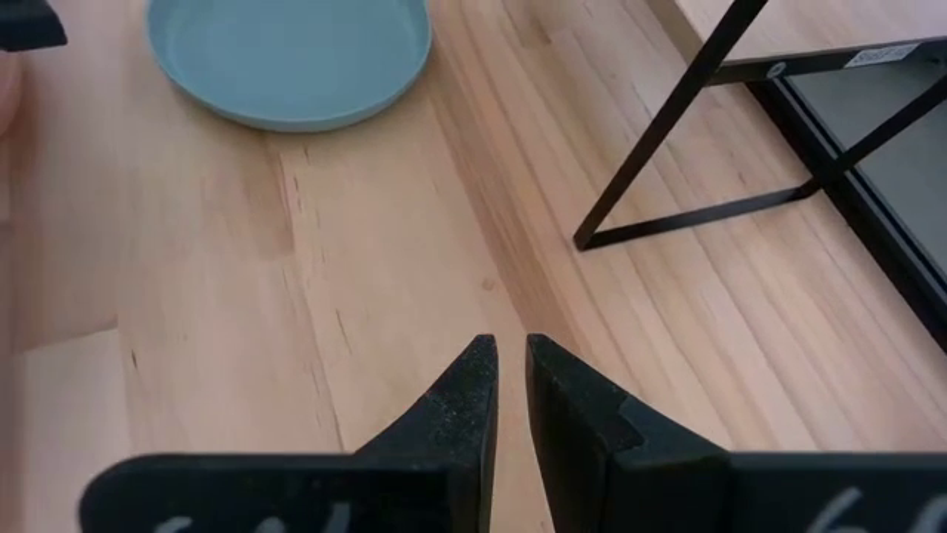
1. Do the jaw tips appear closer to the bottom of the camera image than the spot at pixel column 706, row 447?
No
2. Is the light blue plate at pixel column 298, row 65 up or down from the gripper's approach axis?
Up
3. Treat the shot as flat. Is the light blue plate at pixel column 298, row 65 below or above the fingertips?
Above
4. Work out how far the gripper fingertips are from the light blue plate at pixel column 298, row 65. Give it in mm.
Approx. 298 mm
